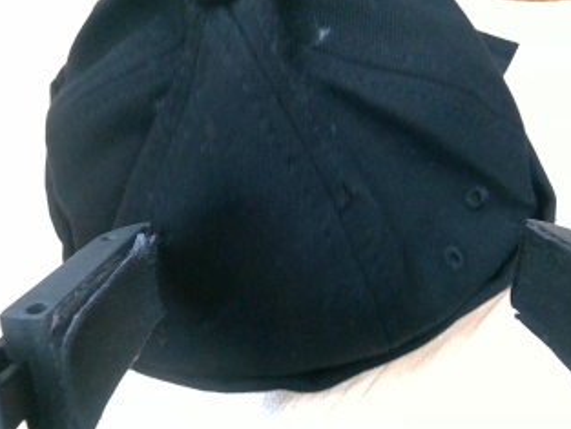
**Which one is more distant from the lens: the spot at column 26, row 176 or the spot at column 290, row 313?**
The spot at column 26, row 176

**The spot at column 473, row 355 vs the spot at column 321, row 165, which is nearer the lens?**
The spot at column 321, row 165

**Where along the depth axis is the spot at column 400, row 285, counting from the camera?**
109 mm

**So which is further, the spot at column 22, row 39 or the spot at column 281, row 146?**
The spot at column 22, row 39

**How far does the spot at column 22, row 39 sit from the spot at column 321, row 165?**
244 mm

